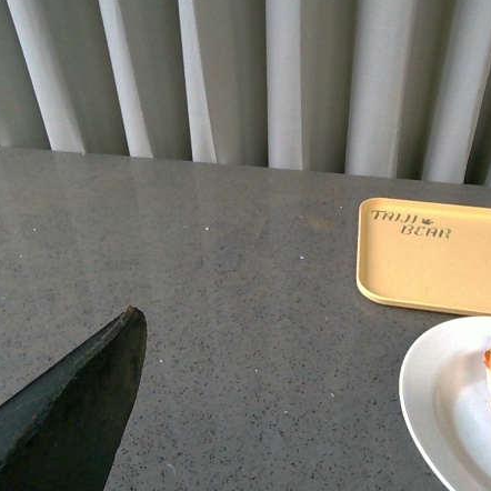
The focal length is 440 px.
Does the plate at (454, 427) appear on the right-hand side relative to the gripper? yes
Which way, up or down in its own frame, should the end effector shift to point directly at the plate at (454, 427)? down
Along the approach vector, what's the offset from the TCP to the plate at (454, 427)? 14.4 centimetres
